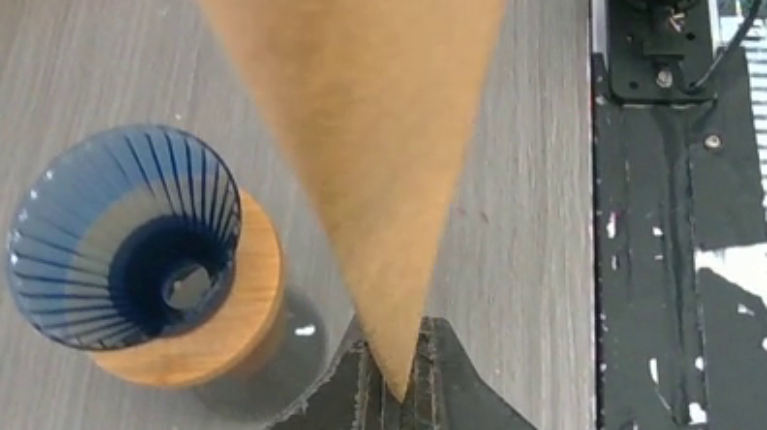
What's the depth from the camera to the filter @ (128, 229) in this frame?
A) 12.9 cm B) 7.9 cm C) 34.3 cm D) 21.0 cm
C) 34.3 cm
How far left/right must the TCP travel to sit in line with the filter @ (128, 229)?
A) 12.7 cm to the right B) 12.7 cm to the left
B) 12.7 cm to the left
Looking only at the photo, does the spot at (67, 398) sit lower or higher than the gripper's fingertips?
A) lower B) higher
A) lower
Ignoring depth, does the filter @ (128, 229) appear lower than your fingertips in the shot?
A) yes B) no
B) no
